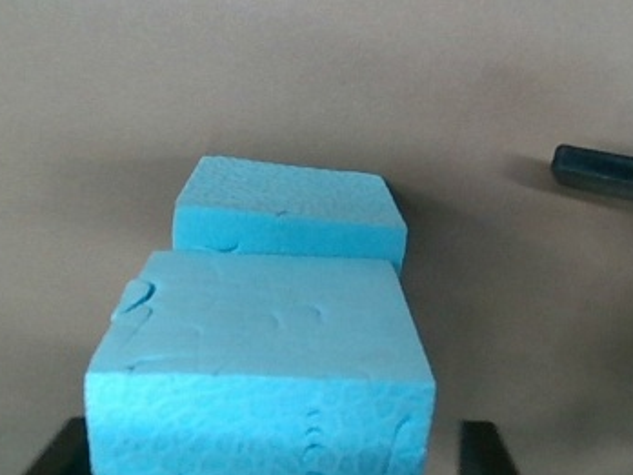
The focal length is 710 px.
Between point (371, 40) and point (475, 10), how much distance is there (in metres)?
0.034

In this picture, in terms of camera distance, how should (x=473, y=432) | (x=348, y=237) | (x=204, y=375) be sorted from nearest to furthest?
(x=204, y=375)
(x=473, y=432)
(x=348, y=237)

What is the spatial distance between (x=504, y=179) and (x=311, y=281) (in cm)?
10.7

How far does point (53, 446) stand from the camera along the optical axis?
14.2cm

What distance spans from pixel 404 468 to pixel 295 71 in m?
0.137

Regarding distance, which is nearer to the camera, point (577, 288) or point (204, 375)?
point (204, 375)

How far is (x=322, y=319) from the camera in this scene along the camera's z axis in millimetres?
135

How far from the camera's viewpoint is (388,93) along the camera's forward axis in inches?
8.78

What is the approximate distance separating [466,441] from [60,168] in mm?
152

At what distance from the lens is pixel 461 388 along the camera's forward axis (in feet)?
0.848

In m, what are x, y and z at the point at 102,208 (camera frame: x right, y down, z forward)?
(-0.070, -0.010, 0.231)

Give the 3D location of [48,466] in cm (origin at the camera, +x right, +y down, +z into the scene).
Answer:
(-5.0, 4.2, 13.5)

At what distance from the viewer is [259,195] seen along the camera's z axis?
183mm

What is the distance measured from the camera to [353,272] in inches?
6.35

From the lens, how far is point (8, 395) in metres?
0.252

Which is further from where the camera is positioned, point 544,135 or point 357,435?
point 544,135

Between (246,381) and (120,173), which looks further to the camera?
(120,173)

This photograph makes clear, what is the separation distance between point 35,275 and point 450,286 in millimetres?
140

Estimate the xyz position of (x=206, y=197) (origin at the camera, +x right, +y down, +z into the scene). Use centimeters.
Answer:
(-2.7, -1.0, 17.5)

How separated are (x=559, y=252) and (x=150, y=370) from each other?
0.563 ft

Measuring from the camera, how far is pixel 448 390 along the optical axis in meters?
0.259

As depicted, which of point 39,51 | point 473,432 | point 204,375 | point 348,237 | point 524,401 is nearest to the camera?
point 204,375

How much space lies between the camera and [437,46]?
21.9 centimetres
